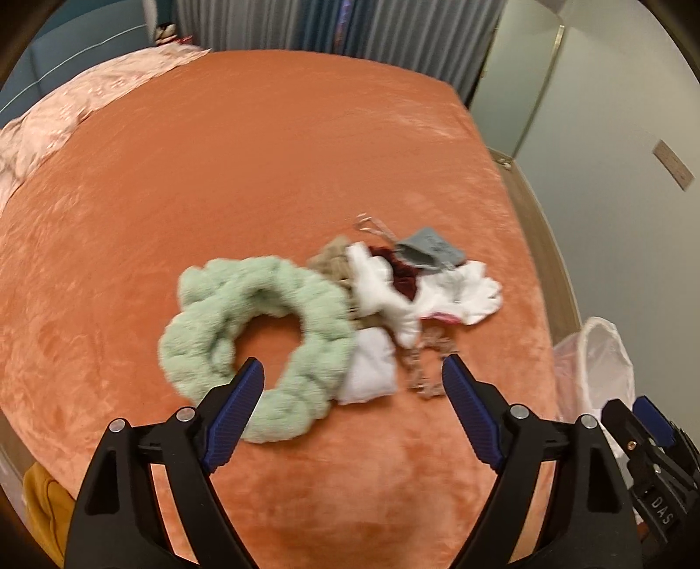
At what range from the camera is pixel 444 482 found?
0.200m

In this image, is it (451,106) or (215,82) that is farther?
(451,106)

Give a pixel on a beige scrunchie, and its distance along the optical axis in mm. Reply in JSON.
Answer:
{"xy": [427, 368], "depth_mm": 267}

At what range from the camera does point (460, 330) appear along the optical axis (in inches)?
11.70

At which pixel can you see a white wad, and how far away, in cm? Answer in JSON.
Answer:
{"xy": [372, 368], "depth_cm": 21.4}

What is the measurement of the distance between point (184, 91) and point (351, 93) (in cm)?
56.7

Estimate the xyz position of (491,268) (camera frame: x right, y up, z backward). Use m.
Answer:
(0.208, 0.023, -0.360)

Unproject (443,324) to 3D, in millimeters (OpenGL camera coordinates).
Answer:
(107, -46, -298)

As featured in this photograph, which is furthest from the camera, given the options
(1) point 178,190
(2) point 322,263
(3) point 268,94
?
(3) point 268,94

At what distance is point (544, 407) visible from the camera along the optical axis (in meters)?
0.256

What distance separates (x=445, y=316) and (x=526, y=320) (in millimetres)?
168

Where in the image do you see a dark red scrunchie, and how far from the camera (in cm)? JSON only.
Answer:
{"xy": [398, 276], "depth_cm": 30.4}

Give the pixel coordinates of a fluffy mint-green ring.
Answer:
(258, 333)

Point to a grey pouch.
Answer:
(431, 252)

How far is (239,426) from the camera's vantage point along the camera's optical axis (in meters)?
0.083

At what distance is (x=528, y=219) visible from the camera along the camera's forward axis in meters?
1.354

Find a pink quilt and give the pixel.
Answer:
(66, 114)

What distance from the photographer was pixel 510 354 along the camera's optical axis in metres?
0.290

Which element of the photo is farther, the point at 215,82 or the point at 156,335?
the point at 215,82

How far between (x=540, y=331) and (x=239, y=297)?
0.395m

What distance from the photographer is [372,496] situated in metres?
0.187

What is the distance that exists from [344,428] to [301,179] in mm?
350

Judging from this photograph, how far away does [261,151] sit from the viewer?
0.425m
